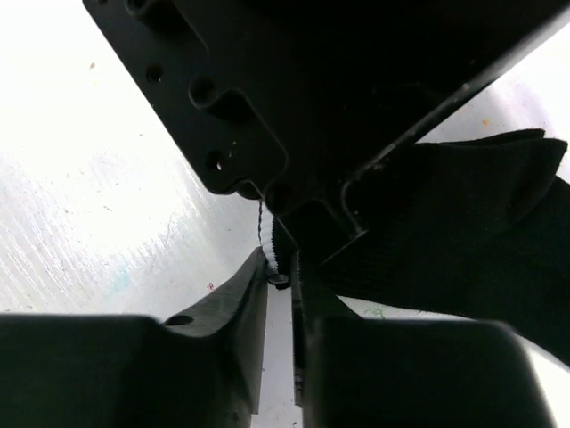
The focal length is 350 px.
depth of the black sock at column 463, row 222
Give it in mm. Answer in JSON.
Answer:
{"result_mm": 162}
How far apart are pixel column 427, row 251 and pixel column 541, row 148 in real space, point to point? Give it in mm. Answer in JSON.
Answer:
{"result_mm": 72}
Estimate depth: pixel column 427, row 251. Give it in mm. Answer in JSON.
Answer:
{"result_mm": 161}
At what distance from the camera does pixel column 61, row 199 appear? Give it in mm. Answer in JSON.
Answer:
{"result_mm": 148}
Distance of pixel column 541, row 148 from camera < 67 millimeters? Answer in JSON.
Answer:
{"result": false}
